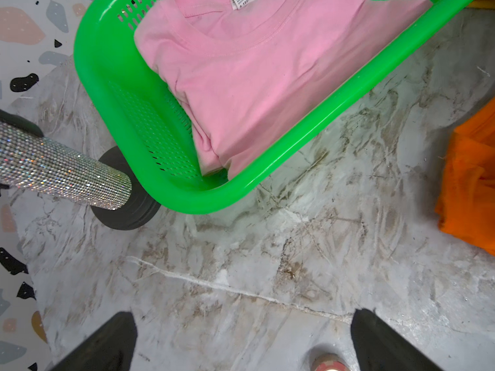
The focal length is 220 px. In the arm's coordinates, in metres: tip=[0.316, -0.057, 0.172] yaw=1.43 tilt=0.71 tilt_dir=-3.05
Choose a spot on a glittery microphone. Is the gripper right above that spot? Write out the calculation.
Glittery microphone: pixel (18, 162)
Spot straight below the gripper: (273, 275)
Offset right in the picture ≈ -0.142 m
Offset up in the picture ≈ 0.078 m
Picture right, in the arm's axes = (cos(yaw), sin(yaw)) = (cos(1.43), sin(1.43)) = (0.140, 0.990)
Picture up, in the arm's axes = (-sin(yaw), cos(yaw)) = (-0.990, 0.140)
Move = offset right · picture right + offset up · picture up = -0.142 · (0.140, 0.990) + 0.078 · (-0.990, 0.140) = (-0.097, -0.130) m
Goal = tip + move = (0.316, -0.057) + (-0.097, -0.130) = (0.219, -0.187) m
Distance to move = √((-0.097)² + (-0.130)²) = 0.162 m
Lined up (within 0.02 m)? 0.162 ≥ 0.02, so no
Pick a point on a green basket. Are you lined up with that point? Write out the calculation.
Green basket: pixel (104, 94)
Spot straight below the gripper: (273, 275)
Offset right in the picture ≈ -0.156 m
Offset up in the picture ≈ 0.170 m
Picture right, in the arm's axes = (cos(yaw), sin(yaw)) = (cos(1.43), sin(1.43)) = (0.140, 0.990)
Picture up, in the arm's axes = (-sin(yaw), cos(yaw)) = (-0.990, 0.140)
Move = offset right · picture right + offset up · picture up = -0.156 · (0.140, 0.990) + 0.170 · (-0.990, 0.140) = (-0.190, -0.131) m
Goal = tip + move = (0.316, -0.057) + (-0.190, -0.131) = (0.126, -0.188) m
Distance to move = √((-0.190)² + (-0.131)²) = 0.231 m
Lined up (within 0.02 m)? 0.231 ≥ 0.02, so no
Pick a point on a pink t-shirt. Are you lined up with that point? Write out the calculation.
Pink t-shirt: pixel (257, 87)
Spot straight below the gripper: (273, 275)
Offset right in the picture ≈ -0.011 m
Offset up in the picture ≈ 0.203 m
Picture right, in the arm's axes = (cos(yaw), sin(yaw)) = (cos(1.43), sin(1.43)) = (0.140, 0.990)
Picture up, in the arm's axes = (-sin(yaw), cos(yaw)) = (-0.990, 0.140)
Move = offset right · picture right + offset up · picture up = -0.011 · (0.140, 0.990) + 0.203 · (-0.990, 0.140) = (-0.203, 0.018) m
Goal = tip + move = (0.316, -0.057) + (-0.203, 0.018) = (0.113, -0.039) m
Distance to move = √((-0.203)² + 0.018²) = 0.204 m
Lined up (within 0.02 m)? 0.204 ≥ 0.02, so no
